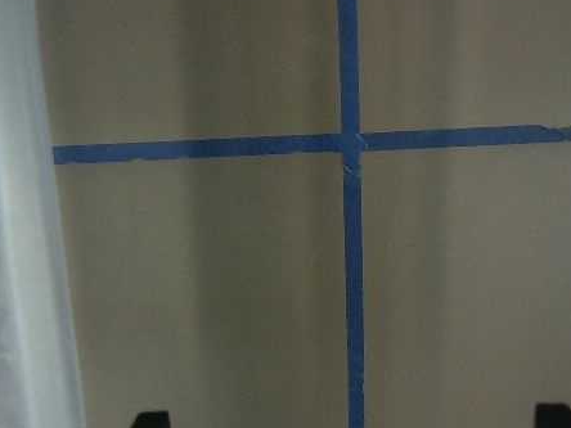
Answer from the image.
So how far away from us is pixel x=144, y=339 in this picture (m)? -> 0.356 metres
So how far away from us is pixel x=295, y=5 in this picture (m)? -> 0.304 metres
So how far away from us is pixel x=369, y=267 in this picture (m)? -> 0.342 metres
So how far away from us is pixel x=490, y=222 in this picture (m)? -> 0.334 metres
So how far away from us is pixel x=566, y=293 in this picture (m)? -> 0.345 metres
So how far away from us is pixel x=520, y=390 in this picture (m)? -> 0.362 metres
